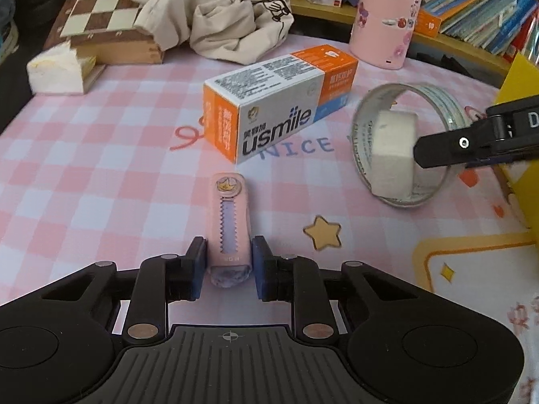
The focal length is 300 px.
In a 1x2 grid whose cells are indexed by decreasing x, which cell contains the tape roll, column 1 or column 0?
Column 0.
Which side of the image centre is crowded by the tape roll, left or right?
Right.
